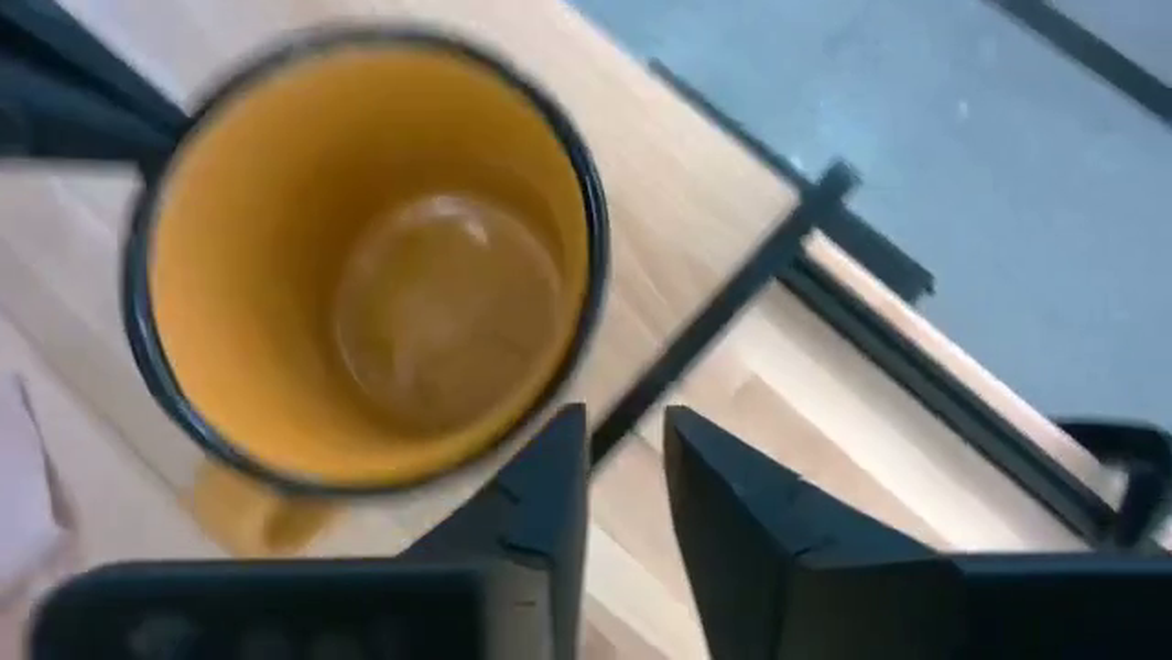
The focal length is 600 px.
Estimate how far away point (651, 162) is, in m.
0.233
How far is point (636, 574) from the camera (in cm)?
35.3
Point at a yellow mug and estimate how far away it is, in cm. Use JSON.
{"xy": [363, 263], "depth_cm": 20.8}
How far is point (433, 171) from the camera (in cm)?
19.0
